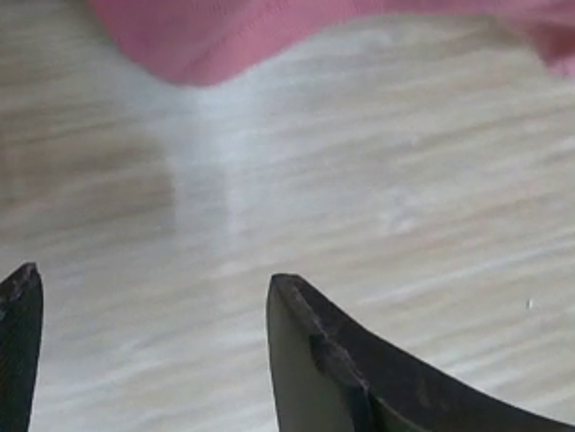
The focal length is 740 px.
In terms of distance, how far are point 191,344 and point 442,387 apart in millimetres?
107

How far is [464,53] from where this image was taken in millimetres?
191

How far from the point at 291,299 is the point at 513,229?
0.114m

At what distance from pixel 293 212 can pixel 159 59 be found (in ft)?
0.221

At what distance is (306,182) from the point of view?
18.5 centimetres

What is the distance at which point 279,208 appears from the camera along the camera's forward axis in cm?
18.5

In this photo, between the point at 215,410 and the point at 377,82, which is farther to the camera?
the point at 215,410

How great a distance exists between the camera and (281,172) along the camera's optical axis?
0.181 meters

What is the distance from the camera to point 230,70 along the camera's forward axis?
0.478 ft

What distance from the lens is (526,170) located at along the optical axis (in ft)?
0.714

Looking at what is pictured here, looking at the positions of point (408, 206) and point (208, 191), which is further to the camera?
point (408, 206)

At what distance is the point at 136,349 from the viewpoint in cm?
18.3

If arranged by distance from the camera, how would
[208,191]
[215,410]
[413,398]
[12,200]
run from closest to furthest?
1. [413,398]
2. [12,200]
3. [208,191]
4. [215,410]

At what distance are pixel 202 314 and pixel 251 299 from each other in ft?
0.045

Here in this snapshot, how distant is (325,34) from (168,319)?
0.078m

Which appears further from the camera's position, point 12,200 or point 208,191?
point 208,191

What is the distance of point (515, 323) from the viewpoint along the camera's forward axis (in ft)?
0.797

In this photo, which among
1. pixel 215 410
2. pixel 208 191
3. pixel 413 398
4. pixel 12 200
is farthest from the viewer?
pixel 215 410

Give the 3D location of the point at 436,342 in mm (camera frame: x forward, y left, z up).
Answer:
(231, -44, -38)

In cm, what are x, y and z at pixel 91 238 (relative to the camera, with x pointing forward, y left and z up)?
(16.5, 4.5, -0.5)

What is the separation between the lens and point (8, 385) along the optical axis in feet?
0.366

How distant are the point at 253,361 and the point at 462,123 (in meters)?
0.083

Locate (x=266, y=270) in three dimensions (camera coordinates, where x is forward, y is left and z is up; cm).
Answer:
(19.1, 0.6, -1.4)
